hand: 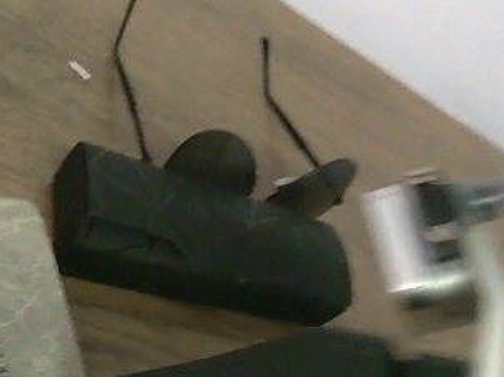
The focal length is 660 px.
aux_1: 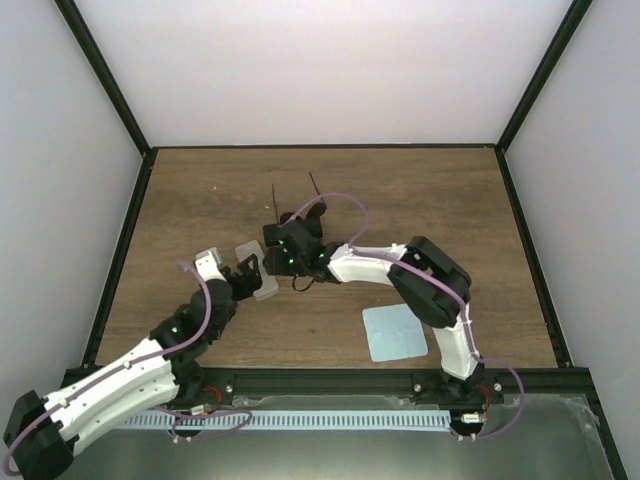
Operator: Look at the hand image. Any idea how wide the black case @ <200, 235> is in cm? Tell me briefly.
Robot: The estimated width of the black case @ <200, 235> is 6 cm.
